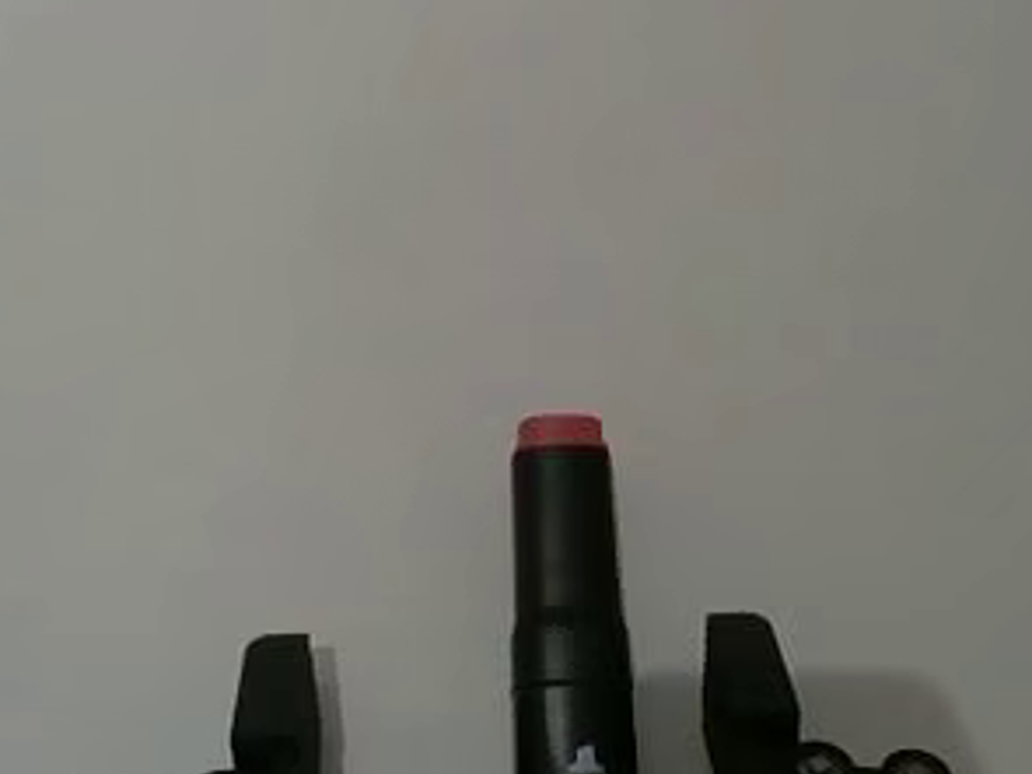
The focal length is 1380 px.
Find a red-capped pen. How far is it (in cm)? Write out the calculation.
Location: (564, 604)
Endpoints: (510, 691), (629, 687)
Size in pixels = sqrt((629 - 510)**2 + (691 - 687)**2) = 119 px
Real size ~ 1.4 cm
Distance = focal length * real size / size in pixels = 1380 * 1.4 / 119 = 16.2 cm
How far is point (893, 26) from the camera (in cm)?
25.1
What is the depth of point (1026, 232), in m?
0.238
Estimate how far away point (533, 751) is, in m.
0.162
